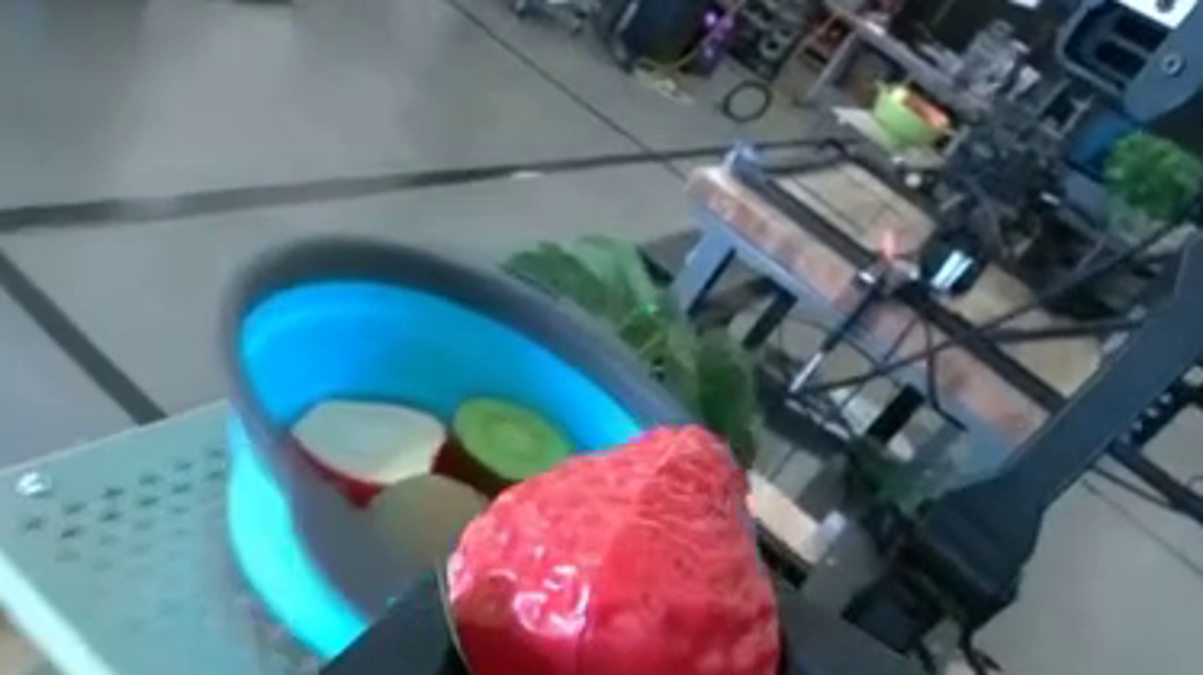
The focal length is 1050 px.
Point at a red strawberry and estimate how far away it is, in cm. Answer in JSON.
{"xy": [609, 583], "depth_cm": 8.8}
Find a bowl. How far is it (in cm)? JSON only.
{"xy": [365, 323], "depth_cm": 40.3}
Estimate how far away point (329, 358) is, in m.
0.397
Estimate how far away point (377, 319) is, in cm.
40.6
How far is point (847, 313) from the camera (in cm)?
172.4
